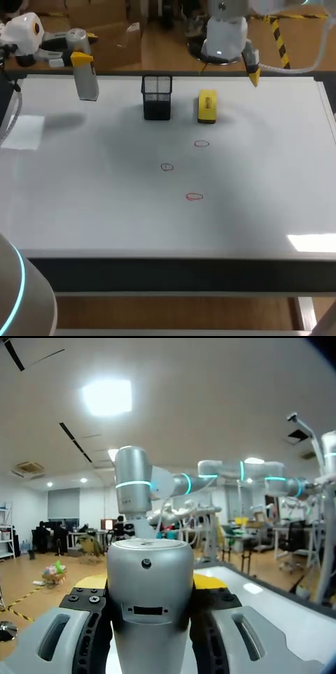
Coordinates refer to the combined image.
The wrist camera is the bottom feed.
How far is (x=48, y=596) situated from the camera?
1262mm

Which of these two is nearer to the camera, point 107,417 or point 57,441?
point 107,417

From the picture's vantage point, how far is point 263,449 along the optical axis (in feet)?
9.70

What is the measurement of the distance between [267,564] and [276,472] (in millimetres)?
2795

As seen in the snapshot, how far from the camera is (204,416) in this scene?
80.92 inches

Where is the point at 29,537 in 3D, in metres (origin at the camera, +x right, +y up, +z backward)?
(-4.667, -1.055, -3.313)

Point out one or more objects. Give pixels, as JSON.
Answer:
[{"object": "inspection probe", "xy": [150, 597]}, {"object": "whiteboard", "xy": [290, 607]}]

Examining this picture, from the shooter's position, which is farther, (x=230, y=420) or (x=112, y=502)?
(x=112, y=502)

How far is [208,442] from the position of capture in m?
2.93

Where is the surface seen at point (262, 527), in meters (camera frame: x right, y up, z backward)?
(2.802, -0.615, -3.721)

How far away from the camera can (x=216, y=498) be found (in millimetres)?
4877

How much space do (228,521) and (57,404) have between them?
538.1 cm

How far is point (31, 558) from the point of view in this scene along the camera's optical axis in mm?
2711

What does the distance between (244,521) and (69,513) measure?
611.7 centimetres

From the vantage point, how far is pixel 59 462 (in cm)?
287.6

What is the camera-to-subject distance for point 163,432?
251.5cm

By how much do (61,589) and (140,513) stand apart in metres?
2.34

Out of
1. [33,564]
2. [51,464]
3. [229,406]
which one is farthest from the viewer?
[51,464]
